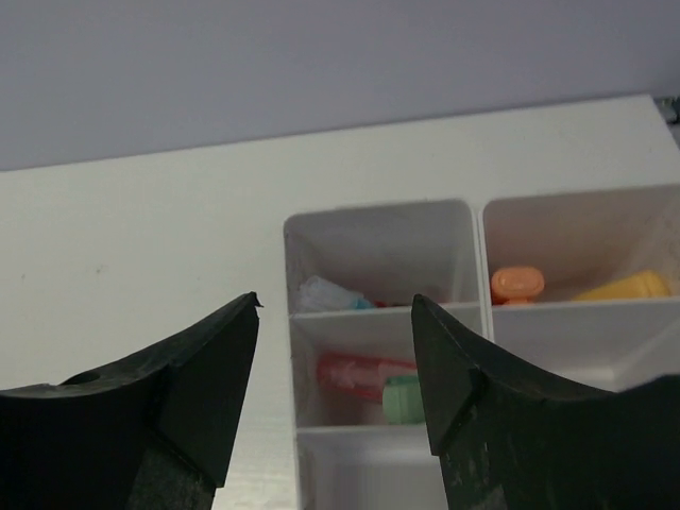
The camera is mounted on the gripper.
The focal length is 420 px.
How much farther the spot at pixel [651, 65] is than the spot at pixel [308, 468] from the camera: 151 millimetres.
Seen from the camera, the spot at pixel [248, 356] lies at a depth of 137 millimetres.
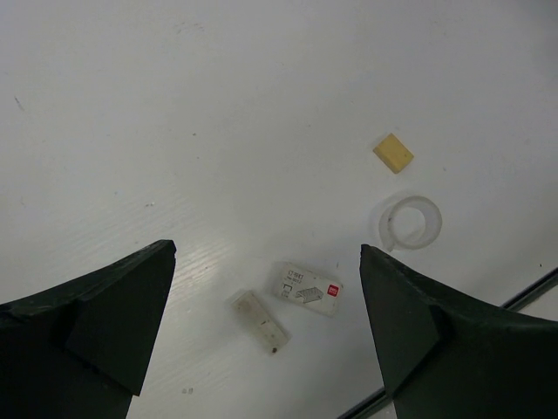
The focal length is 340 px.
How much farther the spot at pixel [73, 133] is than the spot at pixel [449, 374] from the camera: 236 millimetres.
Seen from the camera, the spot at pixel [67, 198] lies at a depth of 296 millimetres.
